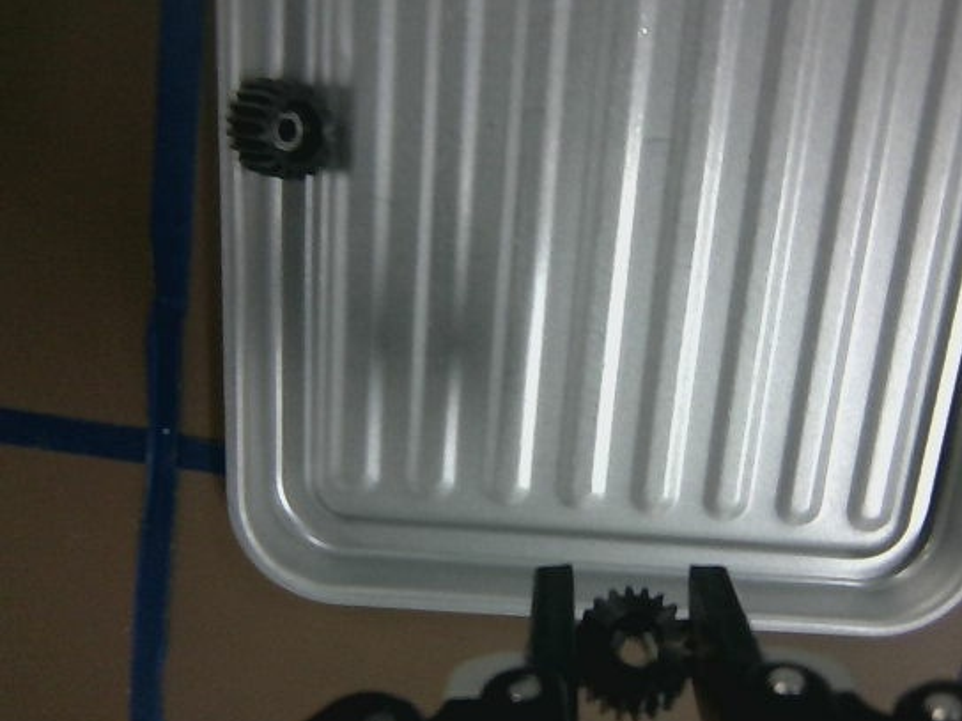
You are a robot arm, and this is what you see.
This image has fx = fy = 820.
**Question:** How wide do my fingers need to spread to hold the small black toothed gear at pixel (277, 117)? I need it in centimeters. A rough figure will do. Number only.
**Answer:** 2

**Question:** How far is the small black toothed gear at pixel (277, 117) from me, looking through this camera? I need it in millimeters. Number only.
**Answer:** 183

